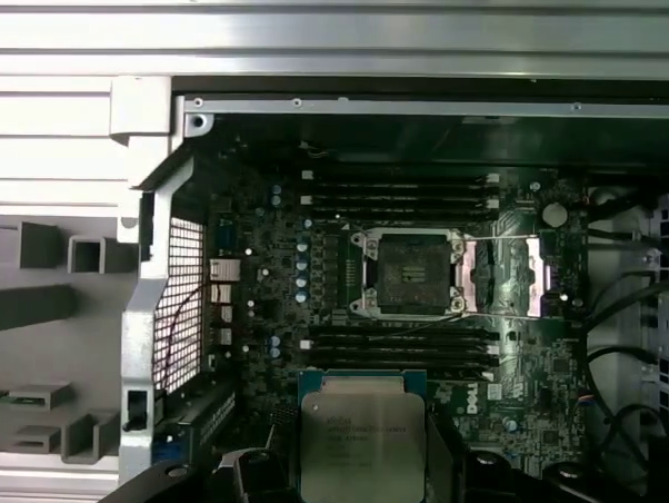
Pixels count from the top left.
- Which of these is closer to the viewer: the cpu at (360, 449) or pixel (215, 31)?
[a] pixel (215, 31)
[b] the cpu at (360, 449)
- b
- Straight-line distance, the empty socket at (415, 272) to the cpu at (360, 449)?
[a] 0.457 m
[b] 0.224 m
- b
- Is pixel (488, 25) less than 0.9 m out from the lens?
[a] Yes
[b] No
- a
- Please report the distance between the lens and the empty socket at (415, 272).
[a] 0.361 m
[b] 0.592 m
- a
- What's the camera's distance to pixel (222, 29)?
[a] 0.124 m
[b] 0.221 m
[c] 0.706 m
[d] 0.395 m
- d
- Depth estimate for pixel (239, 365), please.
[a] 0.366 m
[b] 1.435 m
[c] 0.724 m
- a
